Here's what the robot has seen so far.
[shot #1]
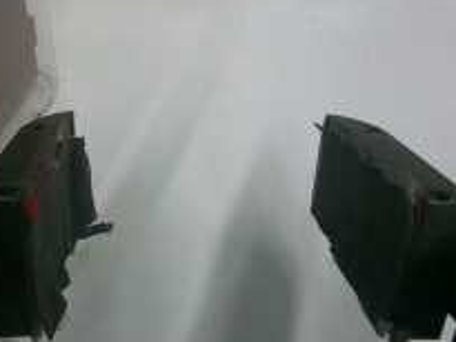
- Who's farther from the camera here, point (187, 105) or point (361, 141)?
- Point (187, 105)
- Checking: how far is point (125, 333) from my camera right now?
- 10.5 cm
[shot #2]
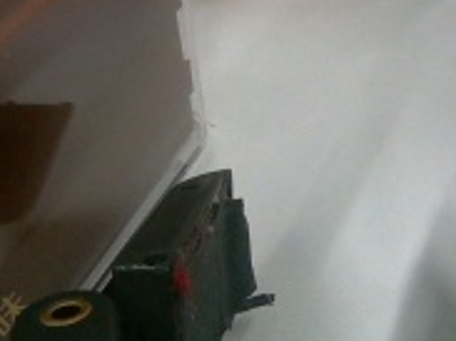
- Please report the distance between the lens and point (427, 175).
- 13.0 cm
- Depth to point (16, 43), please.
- 7.8 cm
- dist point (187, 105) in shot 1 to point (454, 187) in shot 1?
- 8.1 cm
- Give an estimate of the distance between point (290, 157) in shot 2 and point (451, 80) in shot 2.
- 5.6 cm
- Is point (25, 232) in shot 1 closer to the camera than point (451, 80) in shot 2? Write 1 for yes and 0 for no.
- 1
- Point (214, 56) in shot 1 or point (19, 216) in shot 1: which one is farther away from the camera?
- Point (214, 56) in shot 1
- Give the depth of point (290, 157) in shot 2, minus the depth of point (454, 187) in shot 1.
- 5.9 cm
